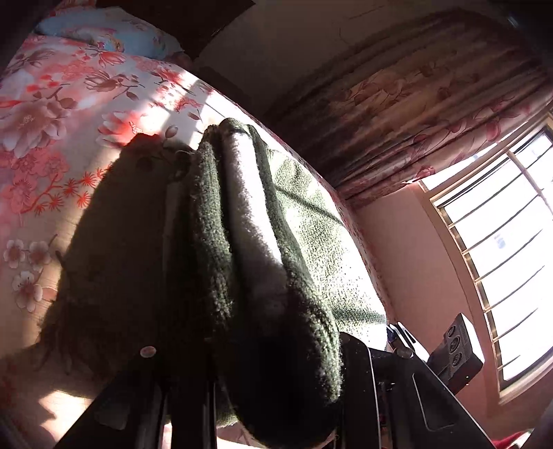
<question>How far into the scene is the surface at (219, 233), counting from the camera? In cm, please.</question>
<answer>Around 9.5 cm</answer>
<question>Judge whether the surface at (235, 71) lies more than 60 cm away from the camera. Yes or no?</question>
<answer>Yes</answer>
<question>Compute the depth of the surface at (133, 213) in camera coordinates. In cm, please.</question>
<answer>Around 12.8 cm</answer>
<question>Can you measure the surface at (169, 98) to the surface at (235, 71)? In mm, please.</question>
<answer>Around 1467 mm</answer>
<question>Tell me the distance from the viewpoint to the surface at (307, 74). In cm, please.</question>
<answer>Around 127.9 cm</answer>
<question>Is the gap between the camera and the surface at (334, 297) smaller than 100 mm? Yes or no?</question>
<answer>No</answer>
